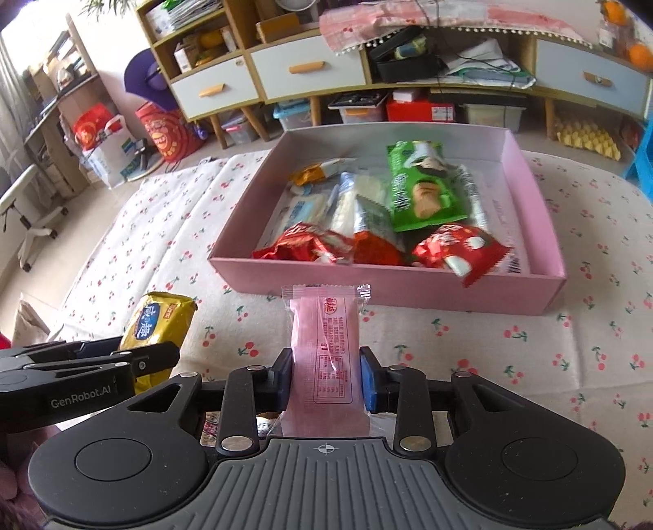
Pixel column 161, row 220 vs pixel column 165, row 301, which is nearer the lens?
pixel column 165, row 301
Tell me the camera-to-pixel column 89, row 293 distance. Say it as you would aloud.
thirty-two centimetres
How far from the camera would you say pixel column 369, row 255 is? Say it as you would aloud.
twenty centimetres
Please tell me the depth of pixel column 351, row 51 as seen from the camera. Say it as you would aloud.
seventy-four centimetres
